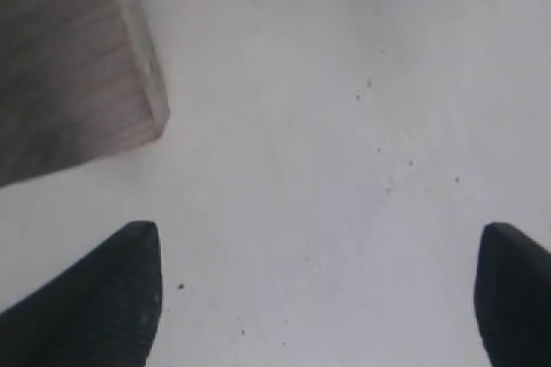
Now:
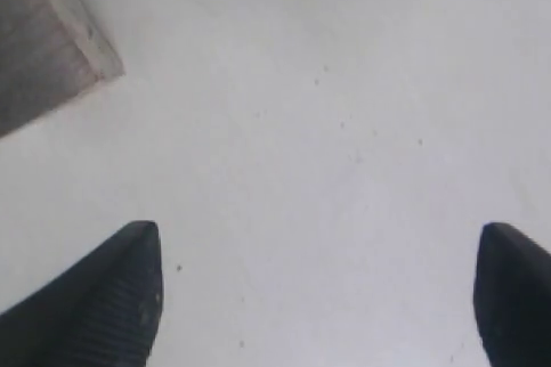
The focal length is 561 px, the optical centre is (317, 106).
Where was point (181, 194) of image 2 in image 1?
[192, 207]
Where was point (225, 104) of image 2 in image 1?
[256, 117]
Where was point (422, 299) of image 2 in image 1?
[427, 354]
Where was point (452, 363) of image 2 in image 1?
out of view
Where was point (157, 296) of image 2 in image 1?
on the gripper
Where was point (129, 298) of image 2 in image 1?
on the gripper
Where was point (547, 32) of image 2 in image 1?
out of view
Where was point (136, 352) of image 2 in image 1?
on the gripper
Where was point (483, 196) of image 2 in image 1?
hidden
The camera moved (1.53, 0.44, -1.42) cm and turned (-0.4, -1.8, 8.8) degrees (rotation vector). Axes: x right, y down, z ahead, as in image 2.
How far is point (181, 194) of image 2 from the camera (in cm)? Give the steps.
Same point in image 1: (192, 207)
Lens distortion: small
Without the rotation = (192, 207) rotated by (0.4, 1.8, -8.8) degrees = (227, 219)
Disparity in x = 227 − 181 = 46 px
Pixels from centre = 227 − 317 = -90 px
Depth = (focal length × move right − pixels from centre × move ahead) ÷ disparity = (561 × 1.53 − (-90) × (-1.42)) ÷ 46 = (858.33 − 127.8) ÷ 46 = 730.53 ÷ 46 = 15.9 cm
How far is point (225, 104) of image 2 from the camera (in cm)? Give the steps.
Same point in image 1: (256, 117)
Lens distortion: small
Without the rotation = (256, 117) rotated by (0.4, 1.8, -8.8) degrees = (276, 121)
Disparity in x = 276 − 225 = 51 px
Pixels from centre = 276 − 317 = -41 px
Depth = (focal length × move right − pixels from centre × move ahead) ÷ disparity = (561 × 1.53 − (-41) × (-1.42)) ÷ 51 = (858.33 − 58.22) ÷ 51 = 800.11 ÷ 51 = 15.7 cm
